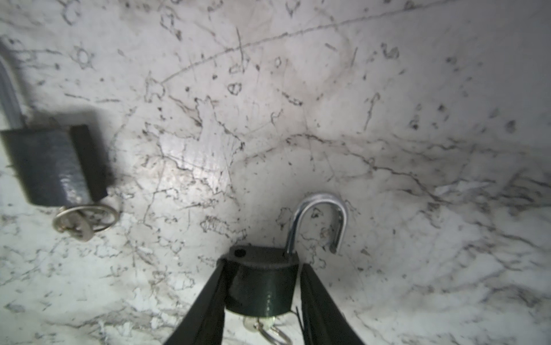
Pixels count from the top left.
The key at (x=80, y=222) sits eight centimetres from the camera.
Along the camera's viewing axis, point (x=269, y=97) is seven centimetres out.
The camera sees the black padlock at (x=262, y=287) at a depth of eight centimetres.
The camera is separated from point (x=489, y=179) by eight centimetres.
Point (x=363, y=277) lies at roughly ten centimetres from the camera.
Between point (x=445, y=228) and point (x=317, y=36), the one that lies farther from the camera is point (x=445, y=228).
